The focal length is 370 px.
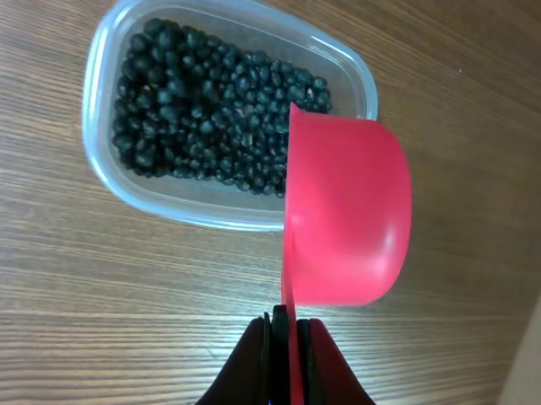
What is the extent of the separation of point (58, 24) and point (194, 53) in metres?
0.085

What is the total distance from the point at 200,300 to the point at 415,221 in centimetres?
22.1

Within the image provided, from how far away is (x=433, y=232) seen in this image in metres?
0.377

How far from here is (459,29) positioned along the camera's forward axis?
32.4 cm

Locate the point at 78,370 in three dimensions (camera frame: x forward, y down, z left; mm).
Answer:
(282, 127, 145)

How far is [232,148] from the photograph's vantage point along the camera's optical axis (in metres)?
0.251

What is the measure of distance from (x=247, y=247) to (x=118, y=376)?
0.144 meters

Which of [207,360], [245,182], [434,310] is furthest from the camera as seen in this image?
[434,310]

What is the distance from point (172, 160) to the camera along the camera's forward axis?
234 millimetres

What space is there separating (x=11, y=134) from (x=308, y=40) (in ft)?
0.617

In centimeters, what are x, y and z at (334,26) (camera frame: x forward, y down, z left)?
(28.2, -13.7, -5.1)

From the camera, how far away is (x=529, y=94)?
376 mm

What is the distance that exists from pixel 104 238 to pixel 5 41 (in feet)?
0.436

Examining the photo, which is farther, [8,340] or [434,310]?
[434,310]

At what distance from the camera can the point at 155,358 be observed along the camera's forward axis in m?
0.301

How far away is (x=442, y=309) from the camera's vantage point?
1.358ft

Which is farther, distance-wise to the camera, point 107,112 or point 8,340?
point 8,340

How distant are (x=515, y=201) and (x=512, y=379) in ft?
0.899

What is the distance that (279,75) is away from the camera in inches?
9.42

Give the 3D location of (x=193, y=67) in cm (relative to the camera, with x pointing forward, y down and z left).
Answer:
(21.9, -8.1, 4.5)

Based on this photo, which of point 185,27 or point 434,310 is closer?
point 185,27

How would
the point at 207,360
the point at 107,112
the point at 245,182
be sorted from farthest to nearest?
the point at 207,360, the point at 245,182, the point at 107,112

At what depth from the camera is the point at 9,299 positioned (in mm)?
253
